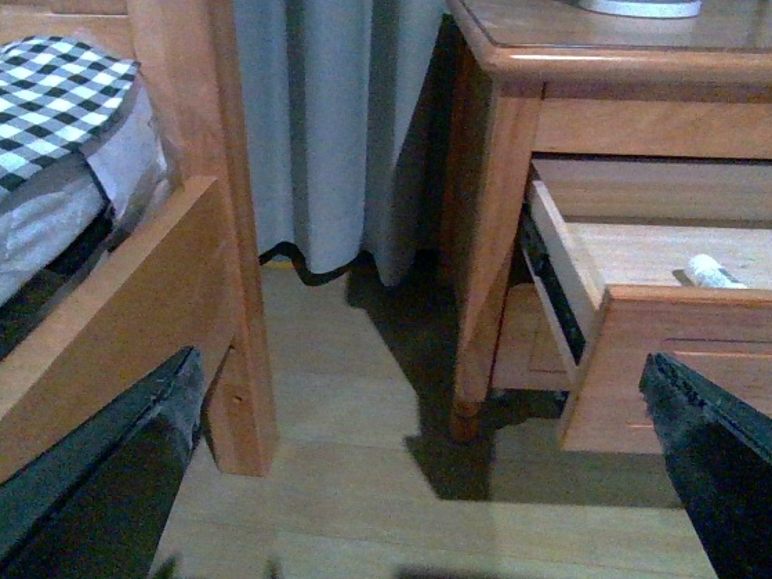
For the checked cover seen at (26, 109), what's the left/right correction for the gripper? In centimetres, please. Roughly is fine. Left: 20 cm
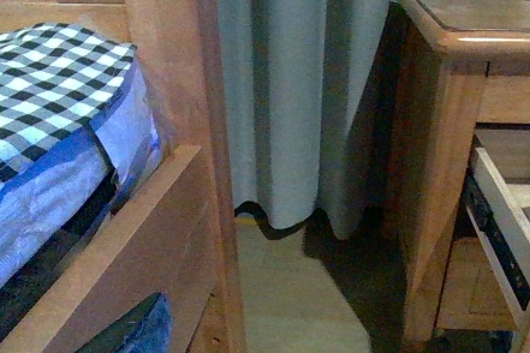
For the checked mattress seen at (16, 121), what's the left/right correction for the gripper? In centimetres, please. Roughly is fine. Left: 18 cm
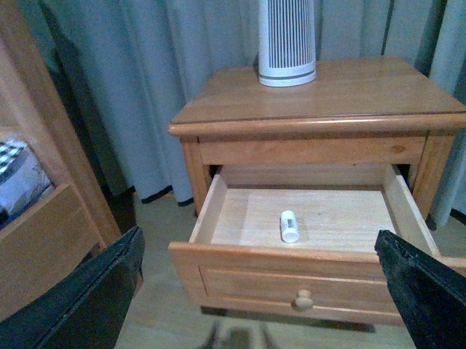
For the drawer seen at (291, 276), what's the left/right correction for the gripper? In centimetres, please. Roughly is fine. Right: 7 cm
